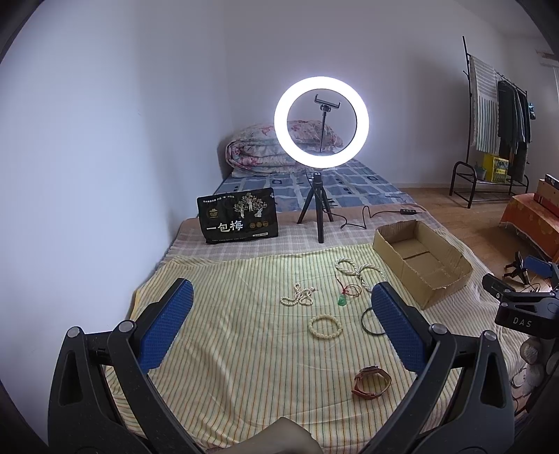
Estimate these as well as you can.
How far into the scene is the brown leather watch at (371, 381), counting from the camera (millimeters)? 248 mm.
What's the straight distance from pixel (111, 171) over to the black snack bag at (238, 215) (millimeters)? 384 mm.
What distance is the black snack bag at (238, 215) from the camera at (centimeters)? 63 cm.
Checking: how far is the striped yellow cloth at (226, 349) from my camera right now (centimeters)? 33 cm.
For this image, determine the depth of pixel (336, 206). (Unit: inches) 34 in.
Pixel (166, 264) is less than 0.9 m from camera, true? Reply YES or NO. YES.
